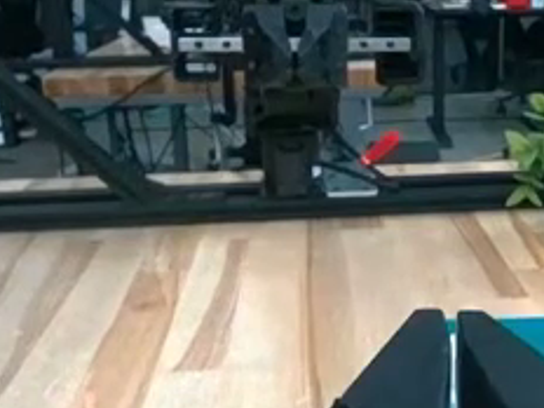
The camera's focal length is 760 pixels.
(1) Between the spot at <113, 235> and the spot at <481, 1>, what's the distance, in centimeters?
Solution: 341.4 centimeters.
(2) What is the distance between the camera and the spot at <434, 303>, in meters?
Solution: 0.564 meters.
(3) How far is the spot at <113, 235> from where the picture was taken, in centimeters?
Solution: 75.4 centimeters.
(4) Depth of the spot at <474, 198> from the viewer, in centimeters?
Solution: 75.9 centimeters.
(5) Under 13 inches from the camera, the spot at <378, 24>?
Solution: No.
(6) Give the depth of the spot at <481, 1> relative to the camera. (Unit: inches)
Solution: 148.3 inches.
